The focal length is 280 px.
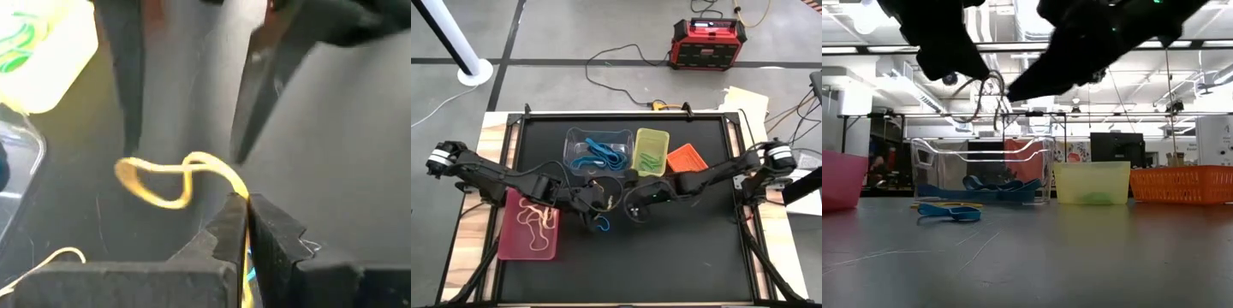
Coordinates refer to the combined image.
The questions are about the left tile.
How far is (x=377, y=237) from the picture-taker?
0.24m

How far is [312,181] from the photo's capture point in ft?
0.86

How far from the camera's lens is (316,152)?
0.28 metres

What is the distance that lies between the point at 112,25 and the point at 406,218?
0.30 metres

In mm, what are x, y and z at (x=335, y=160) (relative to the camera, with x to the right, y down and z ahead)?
(132, 7, 274)

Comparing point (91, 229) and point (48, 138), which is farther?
point (48, 138)

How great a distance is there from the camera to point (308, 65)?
0.32 metres

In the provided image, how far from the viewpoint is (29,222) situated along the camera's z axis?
0.764 feet

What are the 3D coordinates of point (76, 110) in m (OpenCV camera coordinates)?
(-0.126, -0.042, 0.279)

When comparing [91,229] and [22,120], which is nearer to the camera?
[91,229]

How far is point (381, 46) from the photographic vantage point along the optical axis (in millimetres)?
349

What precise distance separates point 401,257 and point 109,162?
28.0 centimetres

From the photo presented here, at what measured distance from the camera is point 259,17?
352 millimetres

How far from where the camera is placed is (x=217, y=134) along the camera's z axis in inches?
10.92

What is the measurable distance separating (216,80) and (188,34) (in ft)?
0.24

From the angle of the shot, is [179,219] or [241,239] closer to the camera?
[241,239]

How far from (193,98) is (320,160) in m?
0.14

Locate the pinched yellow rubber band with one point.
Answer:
(181,174)
